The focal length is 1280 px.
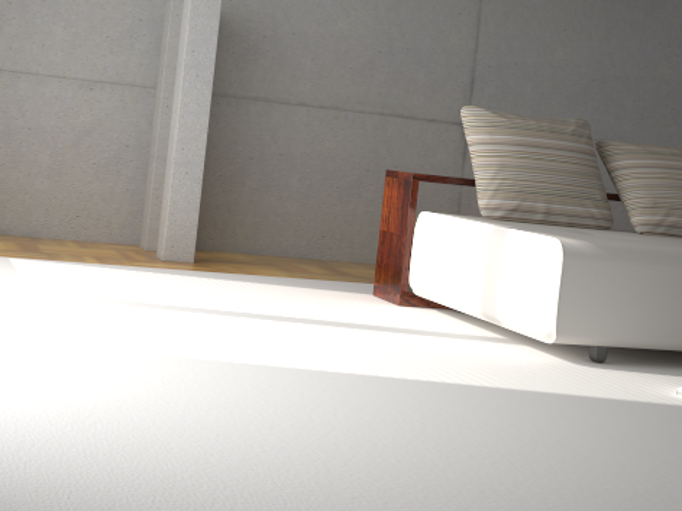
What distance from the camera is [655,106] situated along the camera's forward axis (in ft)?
32.9

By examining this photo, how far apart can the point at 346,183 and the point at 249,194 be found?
2.40 feet

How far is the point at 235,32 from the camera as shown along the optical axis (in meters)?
8.87

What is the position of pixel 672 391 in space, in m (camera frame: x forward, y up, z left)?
(5.05, -0.52, -1.28)

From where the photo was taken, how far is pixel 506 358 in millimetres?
5440

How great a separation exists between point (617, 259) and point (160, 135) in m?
3.87

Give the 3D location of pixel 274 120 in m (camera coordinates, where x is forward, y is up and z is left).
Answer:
(9.04, 0.96, 0.47)

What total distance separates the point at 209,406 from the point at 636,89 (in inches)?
272

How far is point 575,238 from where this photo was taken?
5.68 m

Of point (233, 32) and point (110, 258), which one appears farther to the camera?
point (233, 32)

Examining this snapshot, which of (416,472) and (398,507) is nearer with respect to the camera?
(398,507)

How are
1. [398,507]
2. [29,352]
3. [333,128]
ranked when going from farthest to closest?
[333,128] → [29,352] → [398,507]

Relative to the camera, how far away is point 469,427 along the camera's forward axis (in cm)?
394

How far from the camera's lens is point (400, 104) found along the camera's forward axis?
9.34 m

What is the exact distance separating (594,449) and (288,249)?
5504 mm

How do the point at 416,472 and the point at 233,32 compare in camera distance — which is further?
the point at 233,32

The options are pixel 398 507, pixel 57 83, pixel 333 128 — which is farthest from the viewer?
pixel 333 128

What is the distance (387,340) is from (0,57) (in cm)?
409

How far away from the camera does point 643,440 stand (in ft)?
13.2

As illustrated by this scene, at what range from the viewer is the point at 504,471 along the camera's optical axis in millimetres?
3428

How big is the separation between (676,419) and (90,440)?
2153 millimetres

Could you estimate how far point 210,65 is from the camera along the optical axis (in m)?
7.88

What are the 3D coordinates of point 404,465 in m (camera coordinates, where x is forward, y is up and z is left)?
(3.37, -0.54, -0.16)
